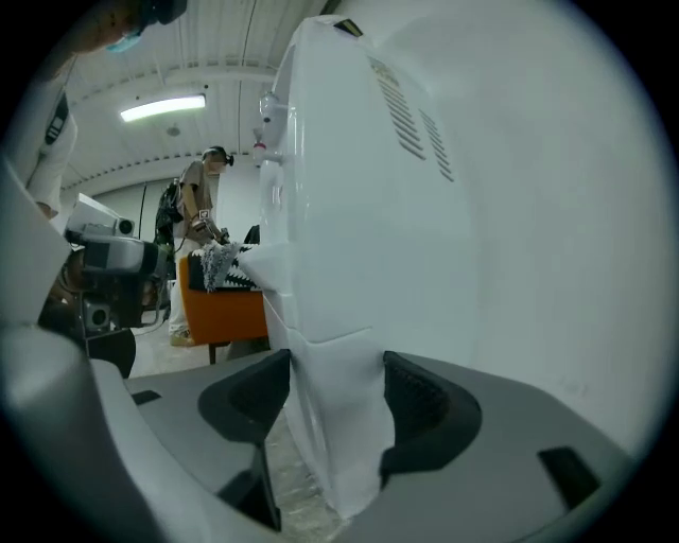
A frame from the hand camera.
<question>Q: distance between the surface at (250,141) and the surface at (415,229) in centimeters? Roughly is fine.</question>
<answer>Going straight from the surface at (250,141) to the surface at (415,229) covers 361 centimetres.</answer>
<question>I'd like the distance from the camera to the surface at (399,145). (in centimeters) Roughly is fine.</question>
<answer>Relative to the camera, the surface at (399,145) sits at a depth of 11 centimetres.</answer>
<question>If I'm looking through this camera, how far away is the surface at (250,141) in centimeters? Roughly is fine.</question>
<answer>The surface at (250,141) is at a depth of 224 centimetres.</answer>
